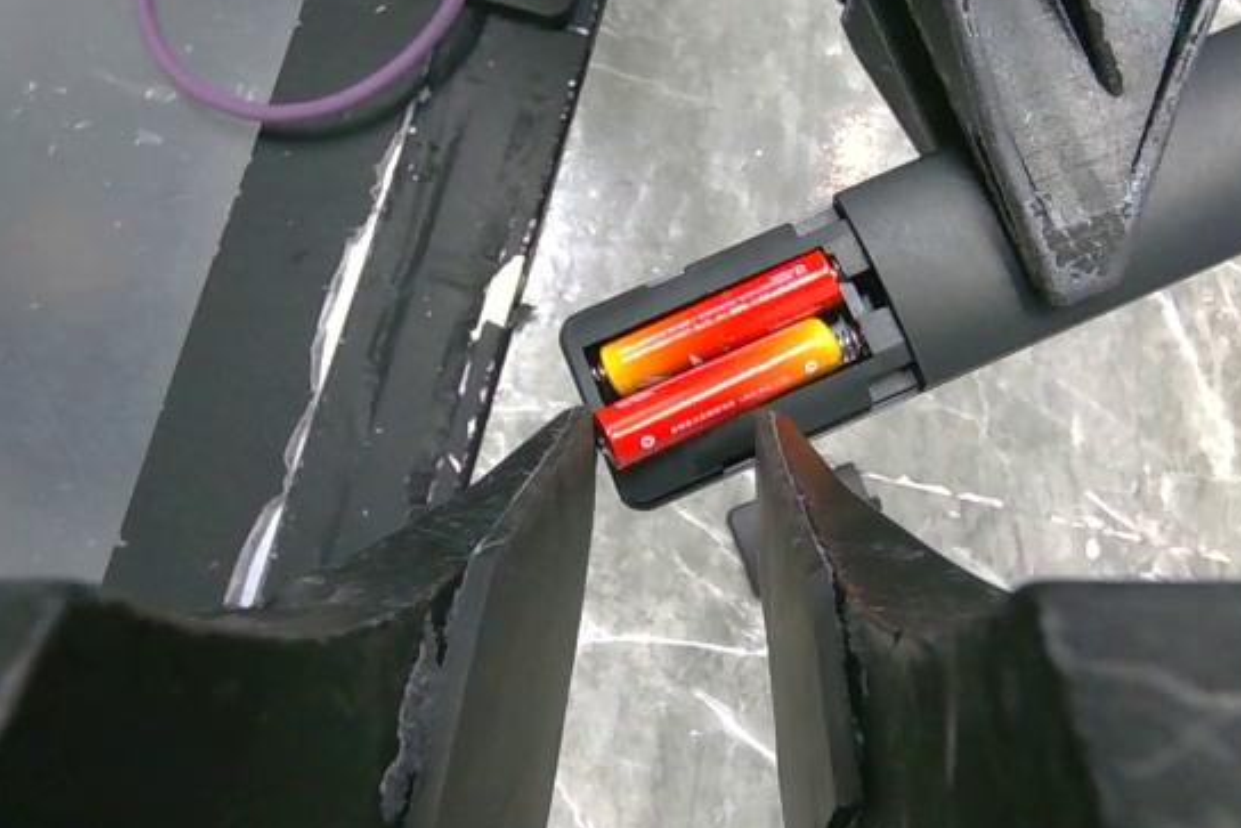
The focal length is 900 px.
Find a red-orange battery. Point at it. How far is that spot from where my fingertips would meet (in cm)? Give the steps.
Where the fingertips would meet: at (671, 434), depth: about 14.9 cm
Red-orange battery: at (801, 288), depth: about 15.5 cm
Ahead = object depth - fingertip depth = 15.5 - 14.9 = 0.6 cm
Right of the fingertips: about 2.2 cm
Down from the fingertips: about -2.4 cm
Distance = sqrt(ahead^2 + right^2 + down^2) = sqrt(0.6^2 + 2.2^2 + (-2.4)^2) = 3.3 cm
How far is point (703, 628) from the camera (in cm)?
35.0
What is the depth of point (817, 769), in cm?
7.4
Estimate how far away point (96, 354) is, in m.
0.343
